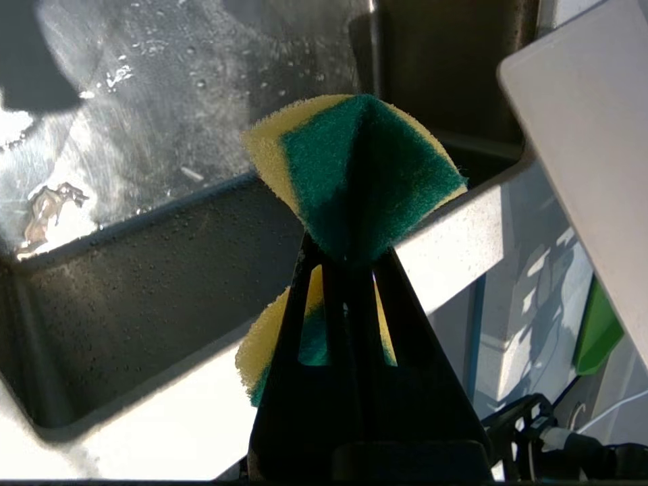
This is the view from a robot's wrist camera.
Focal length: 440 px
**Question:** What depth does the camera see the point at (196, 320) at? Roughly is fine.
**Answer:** 31 centimetres

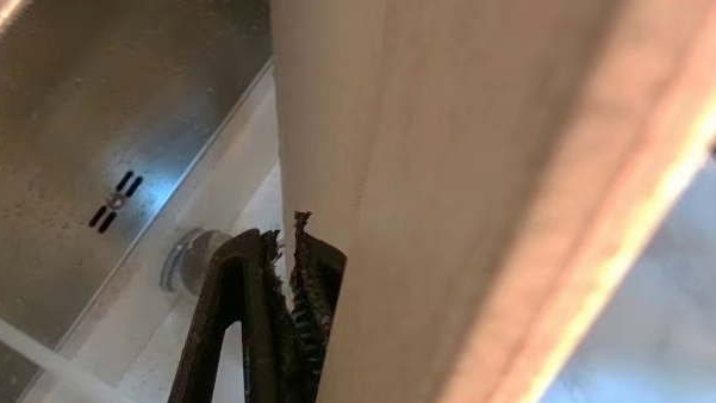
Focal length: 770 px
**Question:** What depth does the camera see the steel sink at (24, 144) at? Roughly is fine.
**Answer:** 54 centimetres

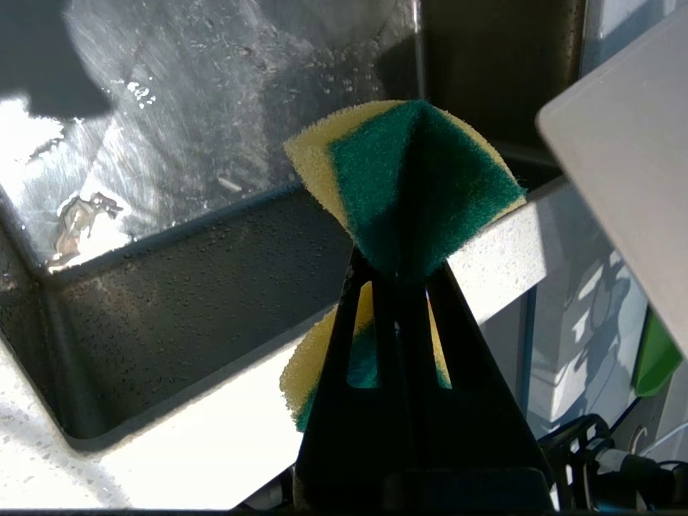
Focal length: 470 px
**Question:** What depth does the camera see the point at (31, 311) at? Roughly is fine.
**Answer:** 30 centimetres

